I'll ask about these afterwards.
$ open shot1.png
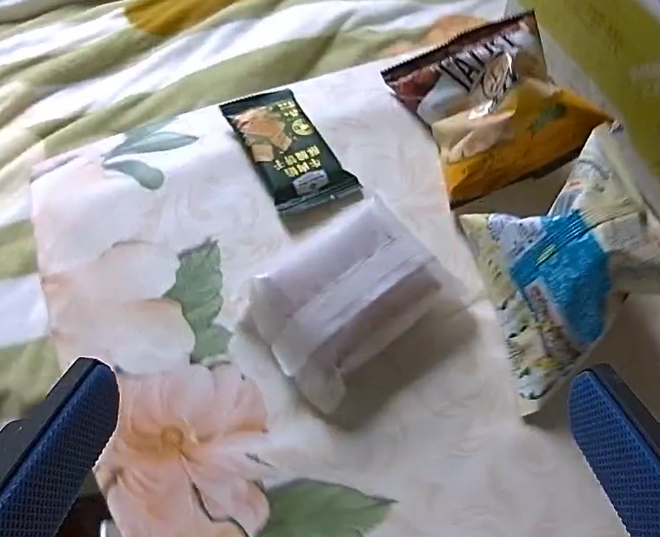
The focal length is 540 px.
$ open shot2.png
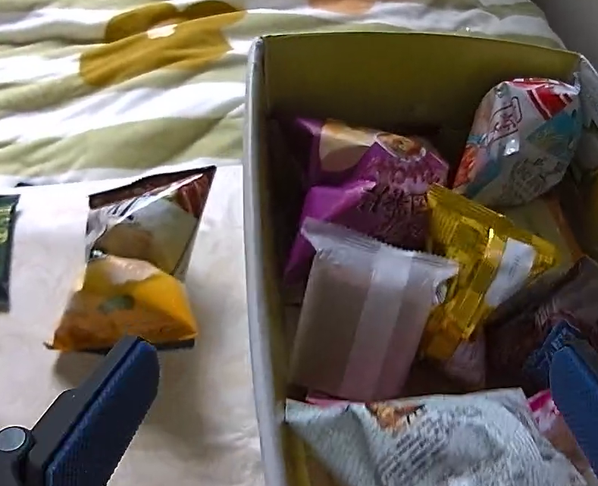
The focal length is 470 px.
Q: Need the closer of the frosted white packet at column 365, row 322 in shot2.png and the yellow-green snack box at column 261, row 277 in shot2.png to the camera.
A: the yellow-green snack box
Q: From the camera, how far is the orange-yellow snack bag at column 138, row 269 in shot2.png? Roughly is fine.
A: 252 millimeters
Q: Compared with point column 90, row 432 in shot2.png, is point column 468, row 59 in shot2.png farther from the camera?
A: yes
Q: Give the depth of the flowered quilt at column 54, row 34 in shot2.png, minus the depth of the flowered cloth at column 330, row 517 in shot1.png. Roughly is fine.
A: 479 millimeters
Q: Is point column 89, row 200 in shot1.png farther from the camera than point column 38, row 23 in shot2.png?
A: no
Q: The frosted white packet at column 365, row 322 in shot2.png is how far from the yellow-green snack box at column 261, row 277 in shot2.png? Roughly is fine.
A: 75 millimeters
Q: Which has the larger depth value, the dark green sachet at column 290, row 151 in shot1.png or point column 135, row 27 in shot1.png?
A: point column 135, row 27 in shot1.png
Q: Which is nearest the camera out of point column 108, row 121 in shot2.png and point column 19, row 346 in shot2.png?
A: point column 19, row 346 in shot2.png
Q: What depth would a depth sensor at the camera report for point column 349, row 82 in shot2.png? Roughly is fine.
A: 301 millimeters
